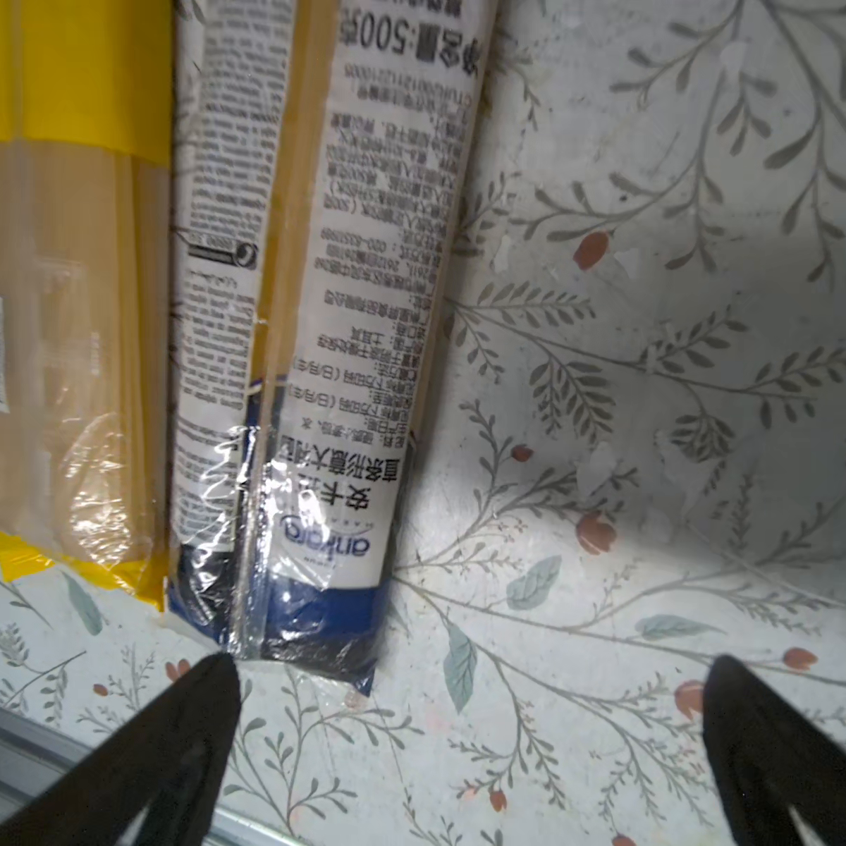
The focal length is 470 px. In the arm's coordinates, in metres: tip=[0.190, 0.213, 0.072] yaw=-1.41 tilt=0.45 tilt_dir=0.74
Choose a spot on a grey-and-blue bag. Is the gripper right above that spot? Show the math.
Grey-and-blue bag: pixel (316, 367)
Going straight down, the gripper lands at: (525, 562)
Offset right in the image ≈ -0.057 m
Offset up in the image ≈ 0.060 m
Image right, in the arm's axes = (cos(yaw), sin(yaw)) = (cos(-1.41), sin(-1.41)) = (0.160, -0.987)
Image up, in the arm's axes = (-sin(yaw), cos(yaw)) = (0.987, 0.160)
Move = offset right × image right + offset up × image up = -0.057 × (0.160, -0.987) + 0.060 × (0.987, 0.160) = (0.050, 0.066) m
Goal = tip + move = (0.190, 0.213) + (0.050, 0.066) = (0.240, 0.279) m
Distance to move = √(0.050² + 0.066²) = 0.083 m
Lined up (within 0.02 m)? 0.083 ≥ 0.02, so no
